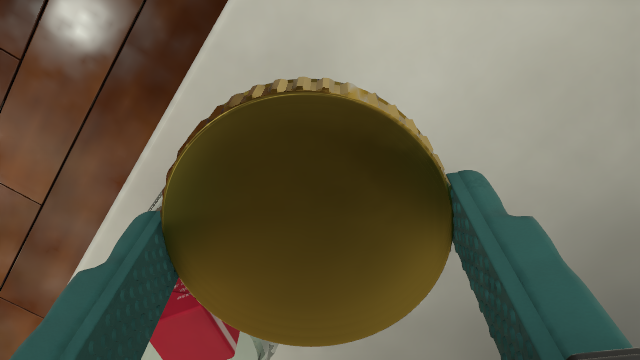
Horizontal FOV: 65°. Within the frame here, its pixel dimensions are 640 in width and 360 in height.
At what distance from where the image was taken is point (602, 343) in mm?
79

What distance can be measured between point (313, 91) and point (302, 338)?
7.8 centimetres

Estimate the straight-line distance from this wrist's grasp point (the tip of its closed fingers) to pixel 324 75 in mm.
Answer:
137

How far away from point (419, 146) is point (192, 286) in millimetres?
78

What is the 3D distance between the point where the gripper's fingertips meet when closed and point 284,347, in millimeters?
222

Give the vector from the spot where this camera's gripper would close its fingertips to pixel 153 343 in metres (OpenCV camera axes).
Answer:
(-0.067, 0.057, 0.062)

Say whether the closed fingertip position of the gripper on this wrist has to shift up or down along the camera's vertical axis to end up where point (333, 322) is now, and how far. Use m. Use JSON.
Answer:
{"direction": "down", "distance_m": 0.031}

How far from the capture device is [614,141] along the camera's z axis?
28.3cm

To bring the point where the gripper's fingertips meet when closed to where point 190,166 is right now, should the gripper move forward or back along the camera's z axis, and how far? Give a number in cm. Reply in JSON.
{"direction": "back", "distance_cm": 1.8}

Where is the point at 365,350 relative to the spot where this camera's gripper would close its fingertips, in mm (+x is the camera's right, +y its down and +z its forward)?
(35, 105, 196)

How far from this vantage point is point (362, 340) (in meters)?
0.345

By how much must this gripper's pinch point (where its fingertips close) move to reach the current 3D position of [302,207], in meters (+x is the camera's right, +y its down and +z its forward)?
(-0.002, -0.005, -0.014)

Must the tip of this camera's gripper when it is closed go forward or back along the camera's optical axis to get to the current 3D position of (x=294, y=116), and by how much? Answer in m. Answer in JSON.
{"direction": "back", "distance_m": 0.025}

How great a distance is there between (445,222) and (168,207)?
0.076 meters

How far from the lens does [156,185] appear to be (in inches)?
11.77

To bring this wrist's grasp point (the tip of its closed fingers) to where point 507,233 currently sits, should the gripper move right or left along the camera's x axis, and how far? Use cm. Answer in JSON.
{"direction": "right", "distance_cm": 4.4}

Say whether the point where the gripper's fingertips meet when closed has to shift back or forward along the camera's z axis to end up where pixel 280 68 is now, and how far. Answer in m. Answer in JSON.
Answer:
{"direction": "forward", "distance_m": 0.117}

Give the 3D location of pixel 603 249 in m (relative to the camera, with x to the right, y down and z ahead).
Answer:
(0.175, 0.043, 0.312)

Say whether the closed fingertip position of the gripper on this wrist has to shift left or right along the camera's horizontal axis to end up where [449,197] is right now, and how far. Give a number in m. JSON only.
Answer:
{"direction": "right", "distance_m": 0.038}

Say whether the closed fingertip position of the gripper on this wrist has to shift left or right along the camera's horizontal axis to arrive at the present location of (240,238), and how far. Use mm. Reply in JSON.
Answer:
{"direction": "left", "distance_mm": 19}
